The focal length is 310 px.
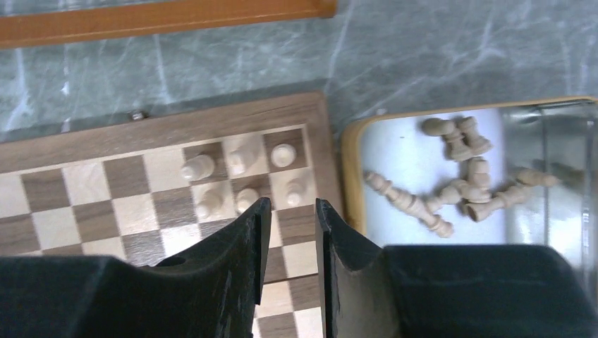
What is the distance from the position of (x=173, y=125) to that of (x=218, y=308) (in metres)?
0.194

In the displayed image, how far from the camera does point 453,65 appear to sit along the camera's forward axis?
0.260 metres

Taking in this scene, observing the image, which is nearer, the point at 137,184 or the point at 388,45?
the point at 137,184

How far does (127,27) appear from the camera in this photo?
21.8 cm

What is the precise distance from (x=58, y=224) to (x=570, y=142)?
0.409 m

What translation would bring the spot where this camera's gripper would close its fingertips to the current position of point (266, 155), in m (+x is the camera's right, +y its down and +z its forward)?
(-0.023, -0.028, 0.087)

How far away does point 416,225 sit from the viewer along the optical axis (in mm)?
272

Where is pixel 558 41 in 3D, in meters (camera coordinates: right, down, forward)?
(0.220, -0.110, 0.262)

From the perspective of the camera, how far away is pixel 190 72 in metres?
0.249

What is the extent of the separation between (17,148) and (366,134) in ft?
0.879

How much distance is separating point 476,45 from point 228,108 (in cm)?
21.5

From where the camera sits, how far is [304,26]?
249mm

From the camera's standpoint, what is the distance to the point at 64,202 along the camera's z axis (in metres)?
0.232

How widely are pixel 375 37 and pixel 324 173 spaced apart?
0.400 feet

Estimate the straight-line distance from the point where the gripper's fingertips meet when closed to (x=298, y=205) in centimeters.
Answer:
9.3

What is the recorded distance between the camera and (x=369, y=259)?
3.00 inches

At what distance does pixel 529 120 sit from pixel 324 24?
197 millimetres

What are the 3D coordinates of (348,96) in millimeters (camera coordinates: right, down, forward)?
(37, -60, 258)

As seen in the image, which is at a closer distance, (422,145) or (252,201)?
(252,201)

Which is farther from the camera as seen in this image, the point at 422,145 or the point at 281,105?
the point at 422,145

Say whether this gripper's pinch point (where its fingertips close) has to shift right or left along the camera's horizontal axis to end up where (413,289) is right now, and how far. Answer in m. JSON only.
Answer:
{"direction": "right", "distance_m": 0.017}

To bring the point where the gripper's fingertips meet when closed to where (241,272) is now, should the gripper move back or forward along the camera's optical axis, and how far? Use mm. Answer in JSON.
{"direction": "back", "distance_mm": 63}

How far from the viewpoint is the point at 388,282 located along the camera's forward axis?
0.036m

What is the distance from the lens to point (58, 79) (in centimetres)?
24.4

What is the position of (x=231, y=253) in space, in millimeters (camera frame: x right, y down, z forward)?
(-19, 23, 81)
